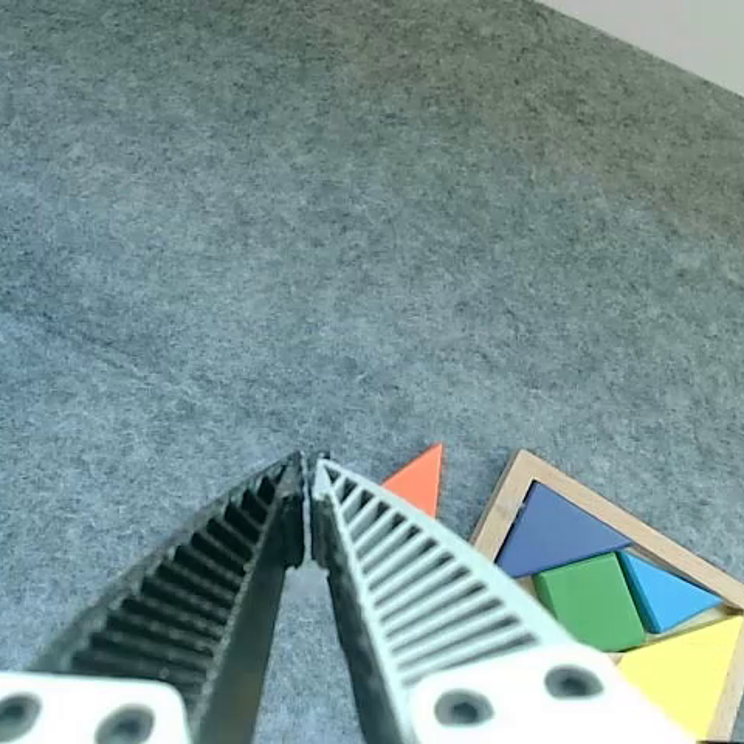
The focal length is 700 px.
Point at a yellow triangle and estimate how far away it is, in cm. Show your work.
Location: (681, 670)
Opposite edges: (632, 651), (724, 678)
Size in pixels = sqrt((724 - 632)^2 + (678 - 651)^2) = 96 px
Real size ≈ 4.0 cm
Depth = focal length * real size / size in pixels = 700 * 4.0 / 96 = 29.2 cm
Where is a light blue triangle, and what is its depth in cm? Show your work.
Location: (668, 600)
Opposite edges: (646, 626), (671, 574)
Size in pixels = sqrt((671 - 646)^2 + (626 - 574)^2) = 58 px
Real size ≈ 2.4 cm
Depth = focal length * real size / size in pixels = 700 * 2.4 / 58 = 29.0 cm
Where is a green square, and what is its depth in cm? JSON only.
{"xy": [588, 597], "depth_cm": 27.7}
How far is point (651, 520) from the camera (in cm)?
30.4
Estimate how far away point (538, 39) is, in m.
0.391
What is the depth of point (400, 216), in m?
0.334
